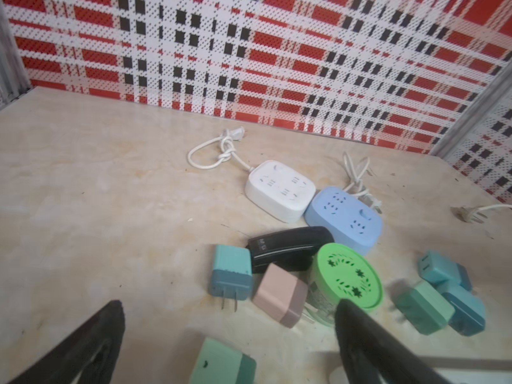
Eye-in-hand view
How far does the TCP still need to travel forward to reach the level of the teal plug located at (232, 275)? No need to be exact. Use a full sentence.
Measured along the approach axis, the fingertips are short of the teal plug located at (232, 275) by 10 cm.
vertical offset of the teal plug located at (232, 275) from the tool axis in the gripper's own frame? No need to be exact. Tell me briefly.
It's 8 cm down in the gripper's frame.
